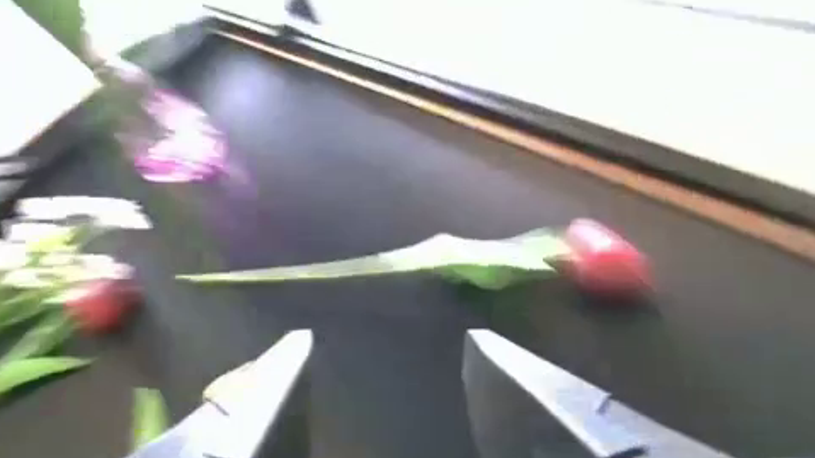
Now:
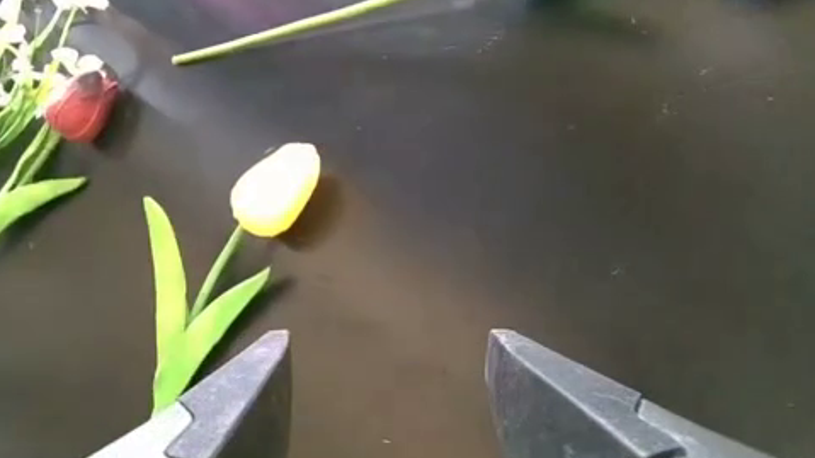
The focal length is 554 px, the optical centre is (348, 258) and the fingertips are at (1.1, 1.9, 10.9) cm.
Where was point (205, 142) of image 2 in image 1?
[200, 347]
